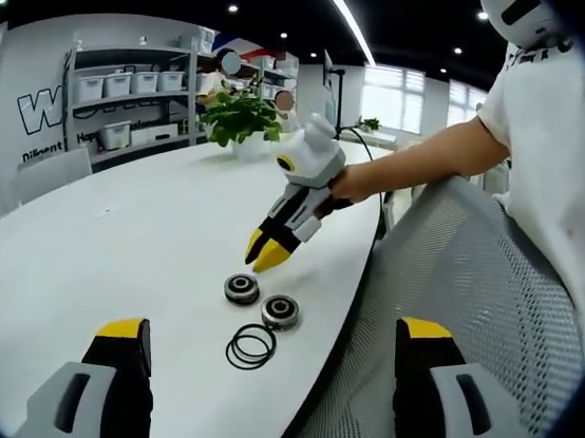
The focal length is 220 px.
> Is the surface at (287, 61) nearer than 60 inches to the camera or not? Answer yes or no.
No.
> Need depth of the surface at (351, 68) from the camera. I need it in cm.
Maybe 473.2 centimeters.
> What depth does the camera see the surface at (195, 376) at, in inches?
Maybe 6.3 inches.
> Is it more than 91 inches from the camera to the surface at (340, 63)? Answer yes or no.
Yes.
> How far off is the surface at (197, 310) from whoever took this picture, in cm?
I'd say 23.8 centimeters.
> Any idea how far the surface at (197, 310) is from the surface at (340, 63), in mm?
About 6281 millimeters, straight-line.
